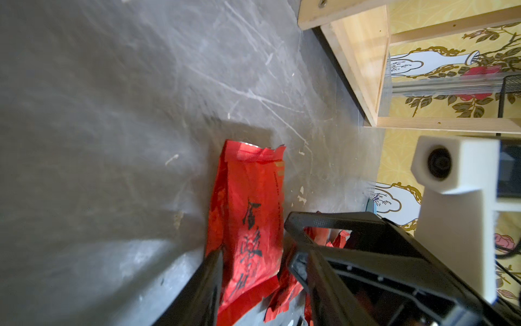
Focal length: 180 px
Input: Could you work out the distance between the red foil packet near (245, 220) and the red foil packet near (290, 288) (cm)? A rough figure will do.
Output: 11
